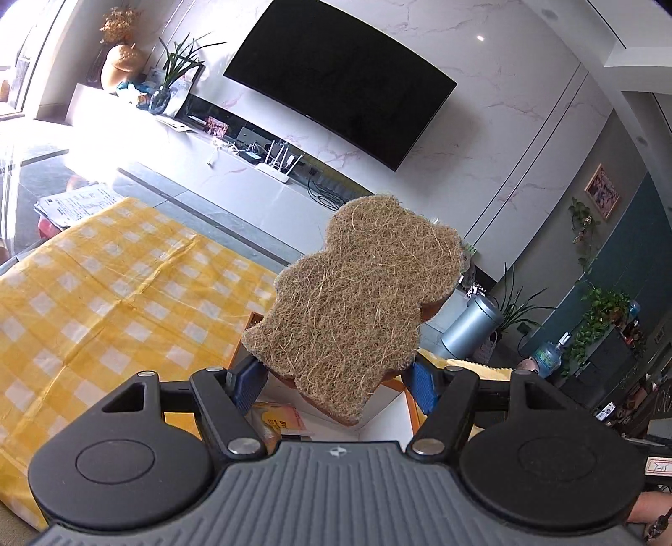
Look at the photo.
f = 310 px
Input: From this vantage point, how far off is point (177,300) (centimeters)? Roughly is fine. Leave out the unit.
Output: 41
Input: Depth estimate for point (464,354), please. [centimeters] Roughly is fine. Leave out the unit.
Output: 188
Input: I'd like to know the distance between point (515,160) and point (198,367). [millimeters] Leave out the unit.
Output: 2173
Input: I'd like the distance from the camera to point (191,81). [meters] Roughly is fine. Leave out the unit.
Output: 1.52
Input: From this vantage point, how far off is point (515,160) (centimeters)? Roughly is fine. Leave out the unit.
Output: 177
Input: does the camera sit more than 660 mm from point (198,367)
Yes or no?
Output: no
